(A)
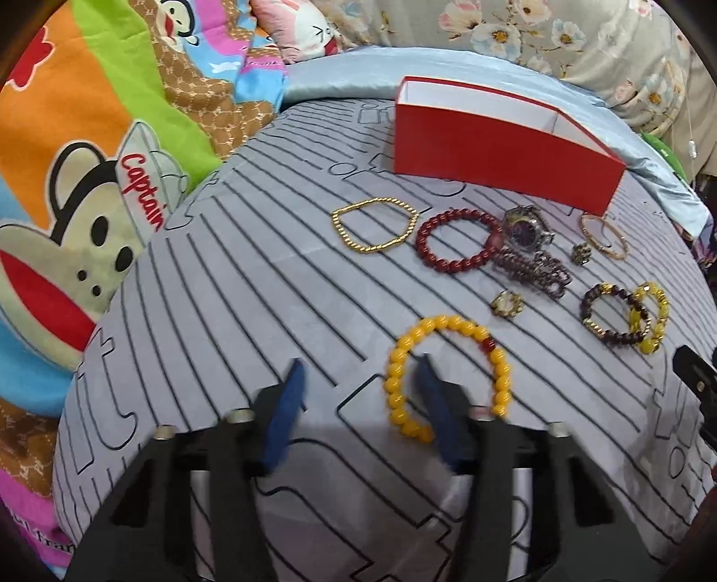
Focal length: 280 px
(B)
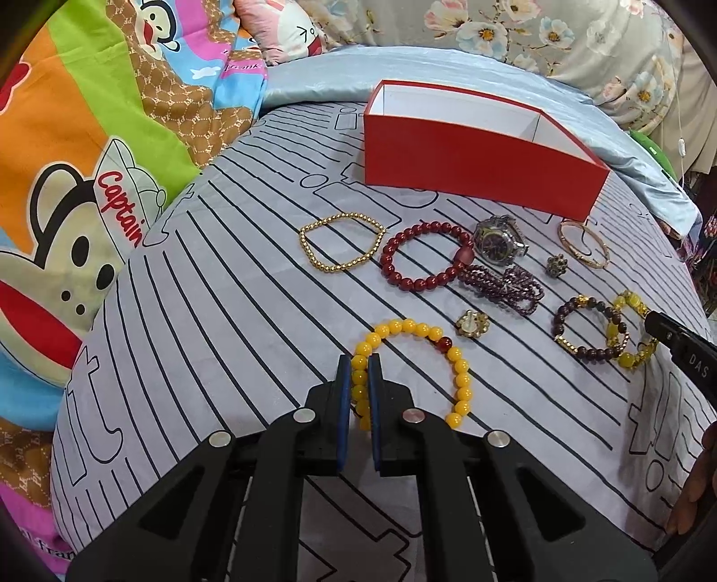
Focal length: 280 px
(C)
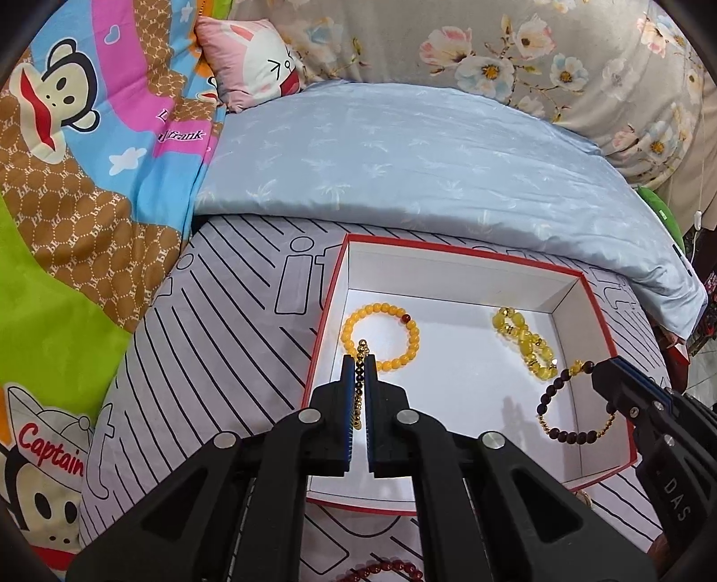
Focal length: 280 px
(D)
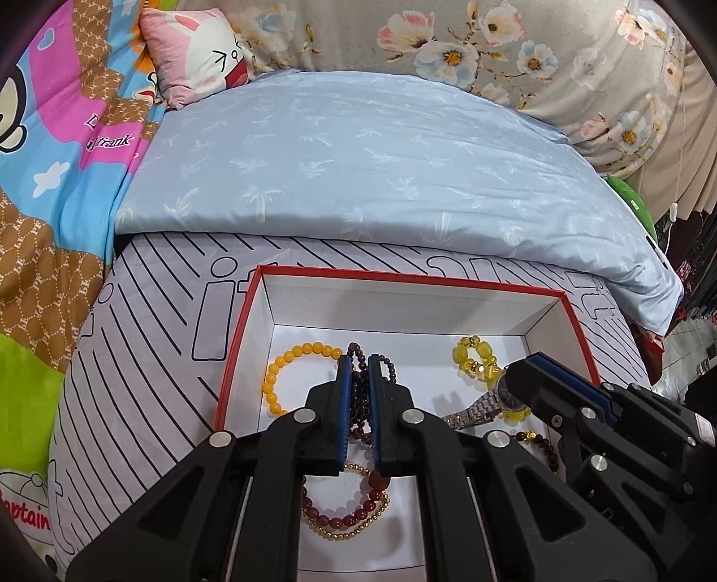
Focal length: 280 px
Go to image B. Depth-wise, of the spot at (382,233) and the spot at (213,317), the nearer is the spot at (213,317).
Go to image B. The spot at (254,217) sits 20.8 centimeters from the camera.
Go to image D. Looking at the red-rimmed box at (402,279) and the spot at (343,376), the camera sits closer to the spot at (343,376).
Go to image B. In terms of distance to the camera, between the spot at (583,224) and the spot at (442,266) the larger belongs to the spot at (583,224).
